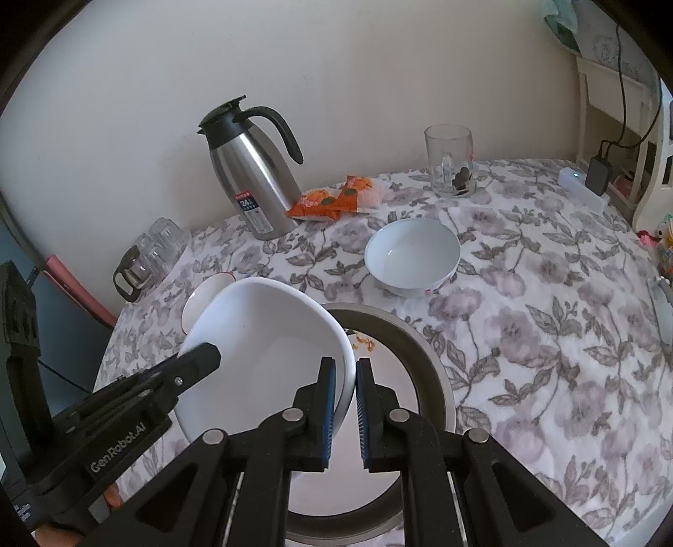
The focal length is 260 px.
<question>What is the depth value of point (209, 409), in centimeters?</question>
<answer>Around 13.9 centimetres</answer>
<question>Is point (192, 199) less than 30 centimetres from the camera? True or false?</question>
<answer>False</answer>
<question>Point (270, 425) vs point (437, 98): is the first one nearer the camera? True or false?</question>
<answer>True</answer>
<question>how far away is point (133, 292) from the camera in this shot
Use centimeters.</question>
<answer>Around 55.1 centimetres</answer>
